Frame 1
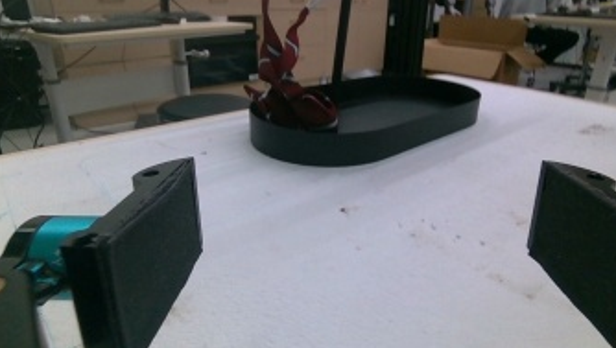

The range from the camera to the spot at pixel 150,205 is 0.08 m.
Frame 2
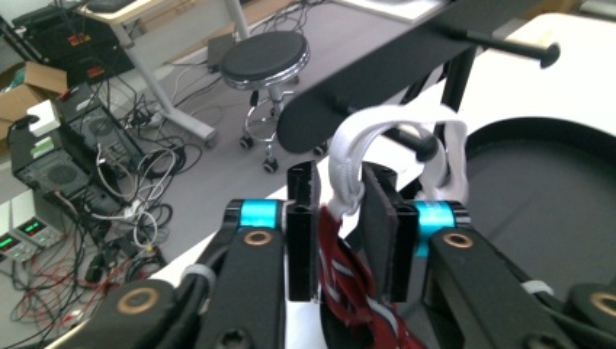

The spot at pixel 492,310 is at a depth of 0.05 m.
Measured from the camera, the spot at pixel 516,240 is 0.25 m away.
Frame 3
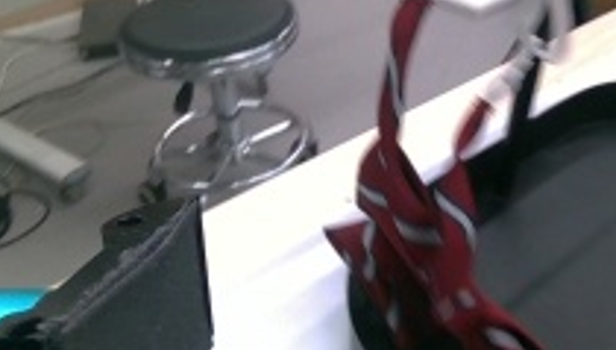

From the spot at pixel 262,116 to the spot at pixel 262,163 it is 0.15 m.
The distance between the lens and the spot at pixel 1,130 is 1.66 m.
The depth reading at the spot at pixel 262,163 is 1.40 m.
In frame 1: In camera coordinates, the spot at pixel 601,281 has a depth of 0.07 m.
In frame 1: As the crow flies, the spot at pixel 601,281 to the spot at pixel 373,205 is 0.21 m.
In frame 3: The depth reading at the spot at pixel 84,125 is 1.80 m.
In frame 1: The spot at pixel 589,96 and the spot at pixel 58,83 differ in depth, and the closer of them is the spot at pixel 58,83.
